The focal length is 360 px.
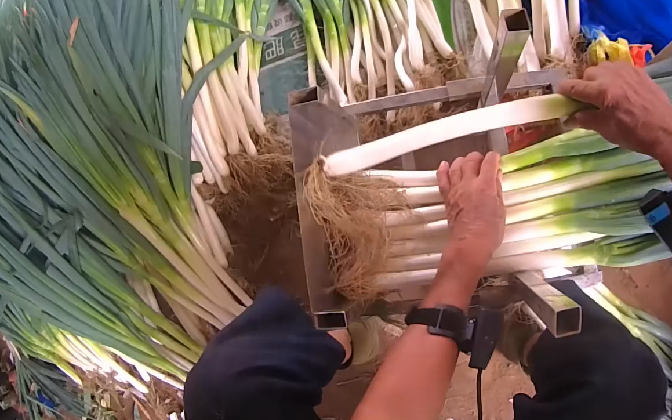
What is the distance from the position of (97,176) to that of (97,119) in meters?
0.113

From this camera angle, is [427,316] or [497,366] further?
[497,366]

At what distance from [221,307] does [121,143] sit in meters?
0.410

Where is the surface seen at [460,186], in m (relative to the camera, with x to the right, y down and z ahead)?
(0.163, -0.029, 0.449)

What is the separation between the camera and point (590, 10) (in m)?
0.553

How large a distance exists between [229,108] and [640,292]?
100.8cm

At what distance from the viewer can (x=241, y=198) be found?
76.8 cm

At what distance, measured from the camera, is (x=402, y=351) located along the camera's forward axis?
34.9 centimetres

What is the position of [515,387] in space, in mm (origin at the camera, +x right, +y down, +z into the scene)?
(373, 389, 625)

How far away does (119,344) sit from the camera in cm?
66.7

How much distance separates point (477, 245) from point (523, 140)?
0.346 metres

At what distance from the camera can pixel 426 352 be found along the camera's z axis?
1.115 feet

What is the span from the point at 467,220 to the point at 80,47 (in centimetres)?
77.6

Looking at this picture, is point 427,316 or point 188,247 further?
point 188,247

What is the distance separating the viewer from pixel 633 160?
38.1 centimetres

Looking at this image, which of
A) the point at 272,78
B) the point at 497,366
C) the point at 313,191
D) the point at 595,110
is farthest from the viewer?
the point at 272,78

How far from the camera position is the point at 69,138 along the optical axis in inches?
21.80

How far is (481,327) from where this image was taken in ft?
1.173

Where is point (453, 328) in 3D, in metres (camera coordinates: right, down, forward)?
(0.124, 0.129, 0.354)

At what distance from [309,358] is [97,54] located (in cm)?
68.7

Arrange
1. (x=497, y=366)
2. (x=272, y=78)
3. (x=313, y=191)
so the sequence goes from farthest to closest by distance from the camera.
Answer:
(x=272, y=78), (x=497, y=366), (x=313, y=191)

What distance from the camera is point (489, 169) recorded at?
1.433 ft

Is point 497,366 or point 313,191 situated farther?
point 497,366
